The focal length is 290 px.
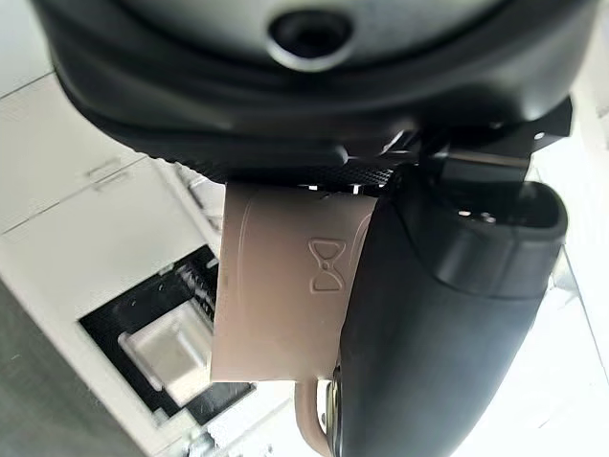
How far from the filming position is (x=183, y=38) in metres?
0.046

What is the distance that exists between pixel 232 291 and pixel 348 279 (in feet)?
0.119

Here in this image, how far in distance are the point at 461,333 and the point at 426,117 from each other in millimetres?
43

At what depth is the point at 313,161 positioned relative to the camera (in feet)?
0.209

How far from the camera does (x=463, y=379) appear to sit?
0.061 m

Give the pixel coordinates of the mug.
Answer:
(275, 296)

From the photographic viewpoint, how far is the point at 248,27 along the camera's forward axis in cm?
4.3

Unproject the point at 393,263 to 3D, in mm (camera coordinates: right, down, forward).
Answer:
(20, 8, 65)

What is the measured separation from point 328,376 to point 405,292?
46 millimetres

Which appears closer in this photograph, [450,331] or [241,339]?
[450,331]

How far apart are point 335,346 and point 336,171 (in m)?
0.054

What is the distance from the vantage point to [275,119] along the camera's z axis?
5.2 cm

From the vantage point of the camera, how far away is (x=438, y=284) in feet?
0.186

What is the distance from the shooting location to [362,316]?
7.5 centimetres

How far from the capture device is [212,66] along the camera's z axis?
0.048 metres

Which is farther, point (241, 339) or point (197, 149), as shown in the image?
point (241, 339)

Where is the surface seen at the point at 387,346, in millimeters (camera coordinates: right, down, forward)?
(20, 28, 68)
